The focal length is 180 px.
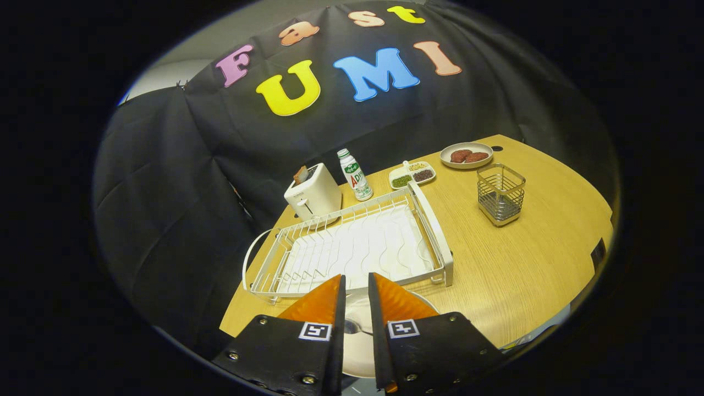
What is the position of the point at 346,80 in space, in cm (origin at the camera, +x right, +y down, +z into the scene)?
(-4.7, -65.7, 63.8)

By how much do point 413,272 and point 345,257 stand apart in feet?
0.510

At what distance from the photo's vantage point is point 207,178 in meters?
0.744

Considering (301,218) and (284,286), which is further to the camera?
(301,218)

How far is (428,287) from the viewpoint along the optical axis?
23.2cm

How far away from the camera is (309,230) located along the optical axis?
21.25 inches

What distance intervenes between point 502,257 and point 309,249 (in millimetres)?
431

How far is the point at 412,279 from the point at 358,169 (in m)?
0.402

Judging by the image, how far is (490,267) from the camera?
206 mm

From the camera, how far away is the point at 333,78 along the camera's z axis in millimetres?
631

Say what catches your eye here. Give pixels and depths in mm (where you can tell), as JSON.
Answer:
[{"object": "rack", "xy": [352, 247], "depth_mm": 392}, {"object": "table", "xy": [511, 275]}]

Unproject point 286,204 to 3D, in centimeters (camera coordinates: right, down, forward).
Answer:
(-39.1, -0.1, 96.2)

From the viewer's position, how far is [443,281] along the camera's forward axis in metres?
0.229

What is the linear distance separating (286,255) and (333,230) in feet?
0.509

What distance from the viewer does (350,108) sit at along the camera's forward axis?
714 mm

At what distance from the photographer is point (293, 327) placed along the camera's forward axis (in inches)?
2.45

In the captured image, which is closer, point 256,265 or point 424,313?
point 424,313

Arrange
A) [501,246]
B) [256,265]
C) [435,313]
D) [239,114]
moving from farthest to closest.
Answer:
[239,114]
[256,265]
[501,246]
[435,313]
